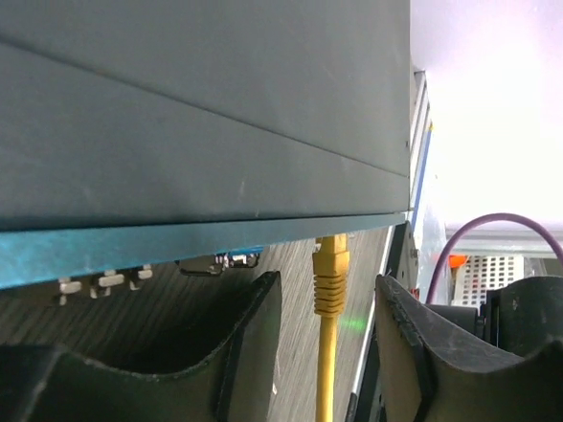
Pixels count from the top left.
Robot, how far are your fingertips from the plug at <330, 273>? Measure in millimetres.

~14 mm

